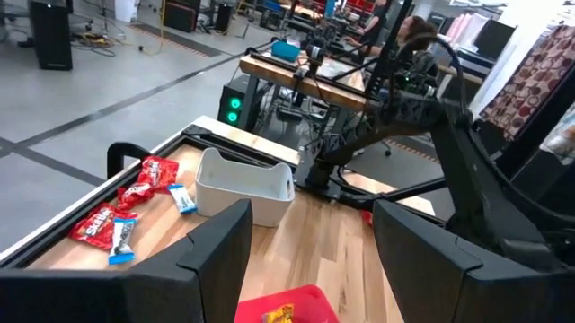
(1) How far into the scene is pixel (509, 305), counting from the camera, in cm?
Solution: 5
(2) How far into the scene is pixel (143, 119), counting from the camera, in cm?
Solution: 244
(3) How far into the scene is pixel (350, 246), counting from the camera, in cm?
Solution: 63
(4) How far into the scene is pixel (404, 280), counting from the camera, in cm?
Solution: 8
(5) How far into the scene is pixel (61, 45), counting from the camera, in cm?
Solution: 263
(6) How far into the scene is pixel (516, 84), counting from the camera, in cm?
Solution: 322
(7) is pixel (146, 65) closer than 430 centimetres to the camera
Solution: Yep.
